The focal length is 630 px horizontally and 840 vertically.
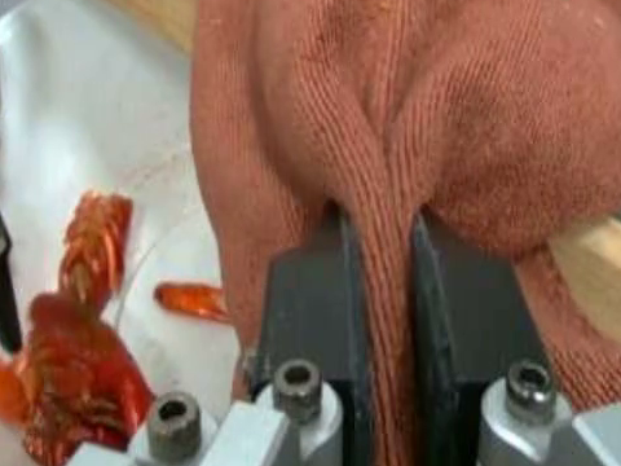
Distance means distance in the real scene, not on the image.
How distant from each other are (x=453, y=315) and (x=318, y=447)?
1.14 inches

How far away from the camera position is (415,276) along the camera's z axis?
0.381ft

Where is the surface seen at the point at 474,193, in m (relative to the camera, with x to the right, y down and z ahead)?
(0.037, -0.007, 0.139)

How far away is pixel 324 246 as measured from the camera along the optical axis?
0.118 metres

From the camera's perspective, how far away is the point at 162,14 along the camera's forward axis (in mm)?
221

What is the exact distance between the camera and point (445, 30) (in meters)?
0.152

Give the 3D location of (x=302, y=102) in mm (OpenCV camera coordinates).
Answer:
(-2, -21, 135)

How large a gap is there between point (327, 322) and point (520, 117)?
6.8 centimetres

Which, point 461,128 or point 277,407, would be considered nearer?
point 277,407

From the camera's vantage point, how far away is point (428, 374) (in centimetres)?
10.1

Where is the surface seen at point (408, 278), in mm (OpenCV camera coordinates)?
(19, 7, 119)

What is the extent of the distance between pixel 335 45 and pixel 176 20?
0.309 feet

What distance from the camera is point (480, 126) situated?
0.455 feet

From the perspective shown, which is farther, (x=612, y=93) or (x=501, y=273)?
(x=612, y=93)

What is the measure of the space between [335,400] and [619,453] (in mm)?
37

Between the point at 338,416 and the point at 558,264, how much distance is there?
99mm

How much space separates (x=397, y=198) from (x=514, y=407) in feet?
0.156

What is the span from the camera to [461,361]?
3.66 inches

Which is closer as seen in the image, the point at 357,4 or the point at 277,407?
the point at 277,407

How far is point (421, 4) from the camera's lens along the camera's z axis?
15.2 cm

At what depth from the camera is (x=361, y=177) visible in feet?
0.414
